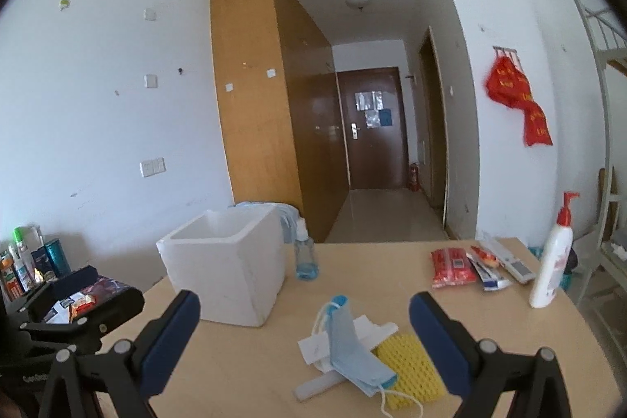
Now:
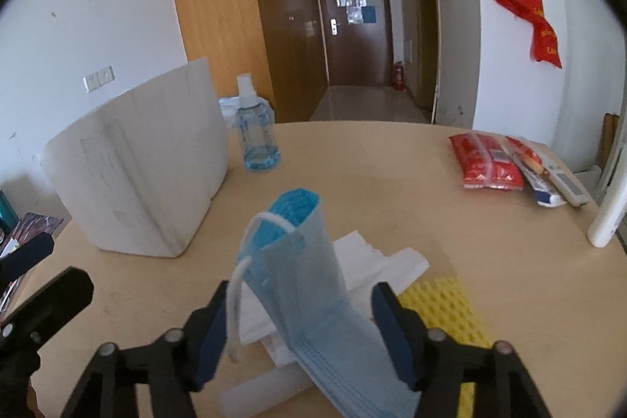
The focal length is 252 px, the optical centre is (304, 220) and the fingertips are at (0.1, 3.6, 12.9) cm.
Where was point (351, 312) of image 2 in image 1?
[360, 347]
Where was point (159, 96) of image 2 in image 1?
[260, 234]
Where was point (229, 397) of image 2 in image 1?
[300, 387]
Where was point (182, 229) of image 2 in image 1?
[264, 311]
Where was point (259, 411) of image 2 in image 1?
[315, 393]
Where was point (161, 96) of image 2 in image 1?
[260, 233]
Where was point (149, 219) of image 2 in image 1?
[251, 304]
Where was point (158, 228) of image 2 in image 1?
[255, 310]
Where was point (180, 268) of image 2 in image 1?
[263, 333]
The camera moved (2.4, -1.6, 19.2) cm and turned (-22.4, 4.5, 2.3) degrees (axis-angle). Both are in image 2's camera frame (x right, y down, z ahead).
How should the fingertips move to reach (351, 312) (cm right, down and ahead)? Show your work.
Match in image 1: (360, 347)
Lens distortion: too large to triangulate
Estimated depth ≈ 13.6 cm
Right of the camera ≈ 2.7 cm
Down from the camera ≈ 5.3 cm
From the fingertips = (right, down, depth) − fingertips = (2.7, 5.3, 13.6) − (0.1, 3.6, 12.9) = (2.6, 1.7, 0.7) cm
Between the fingers? maybe
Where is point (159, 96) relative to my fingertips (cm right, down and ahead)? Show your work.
Match in image 1: (260, 234)
Lens distortion: too large to triangulate
Estimated depth ≈ 17.2 cm
Right of the camera ≈ -12.5 cm
Down from the camera ≈ -10.7 cm
From the fingertips = (right, down, depth) − fingertips = (-12.5, -10.7, 17.2) − (0.1, 3.6, 12.9) = (-12.6, -14.3, 4.3) cm
Between the fingers? no
